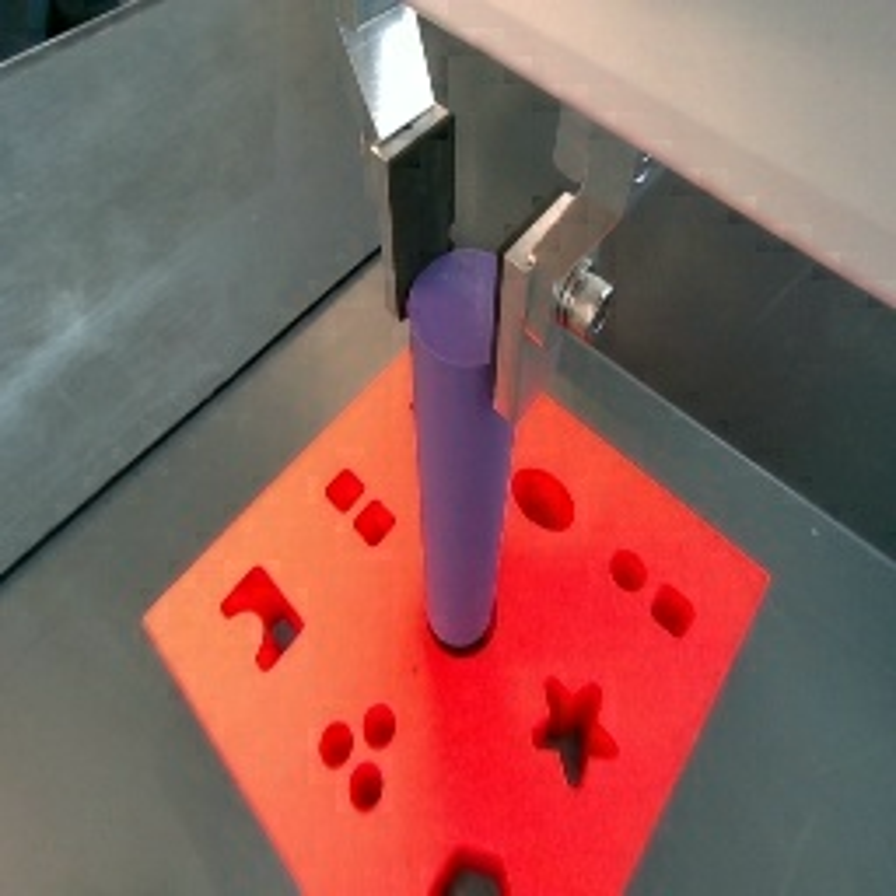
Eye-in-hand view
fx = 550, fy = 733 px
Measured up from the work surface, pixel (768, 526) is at 0 cm.
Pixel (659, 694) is 5 cm above the work surface.
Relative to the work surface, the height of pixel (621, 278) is 5 cm.
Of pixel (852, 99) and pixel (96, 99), pixel (96, 99) is lower.
